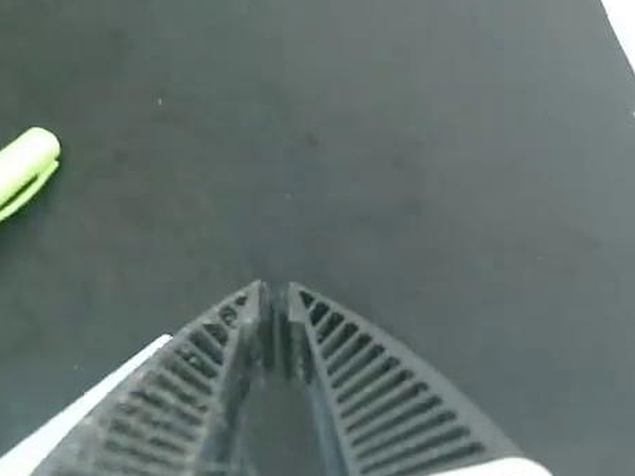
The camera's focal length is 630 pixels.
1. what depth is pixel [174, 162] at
23.0 cm.
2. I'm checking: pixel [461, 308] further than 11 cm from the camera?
Yes.
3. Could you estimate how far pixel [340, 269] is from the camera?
24.6 cm.
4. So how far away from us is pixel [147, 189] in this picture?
22.0 cm.
